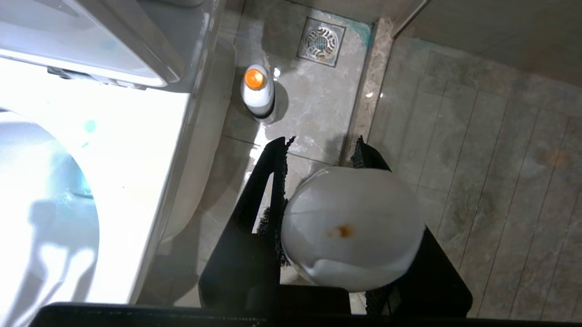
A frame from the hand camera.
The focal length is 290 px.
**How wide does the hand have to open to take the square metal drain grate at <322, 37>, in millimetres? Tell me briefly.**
The square metal drain grate at <322, 37> measures 101 mm across.

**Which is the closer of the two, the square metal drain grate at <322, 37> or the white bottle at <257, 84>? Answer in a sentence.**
In the comparison between the square metal drain grate at <322, 37> and the white bottle at <257, 84>, the closer to the camera is the white bottle.

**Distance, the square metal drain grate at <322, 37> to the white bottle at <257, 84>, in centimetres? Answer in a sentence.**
The distance of the square metal drain grate at <322, 37> from the white bottle at <257, 84> is about 35.4 cm.

